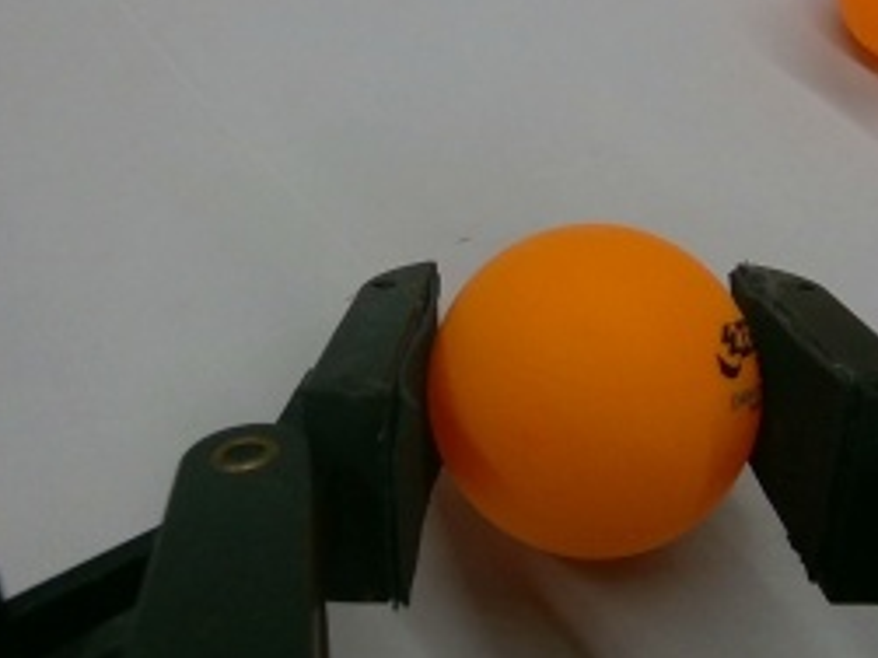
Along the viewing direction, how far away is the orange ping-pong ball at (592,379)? ~6.8 centimeters
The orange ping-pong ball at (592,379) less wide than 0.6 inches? no
